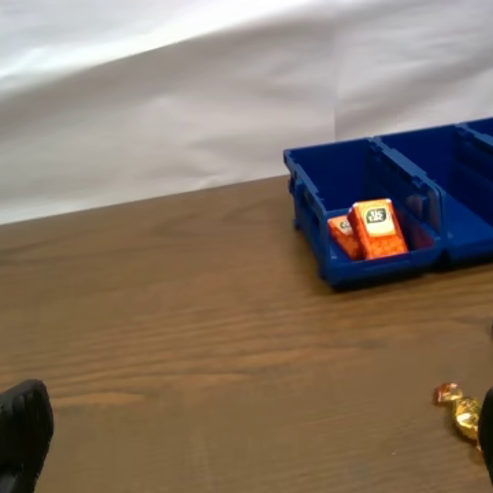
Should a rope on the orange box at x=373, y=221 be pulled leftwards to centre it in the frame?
yes
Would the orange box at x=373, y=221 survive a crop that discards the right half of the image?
no
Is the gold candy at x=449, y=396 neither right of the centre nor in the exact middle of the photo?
no
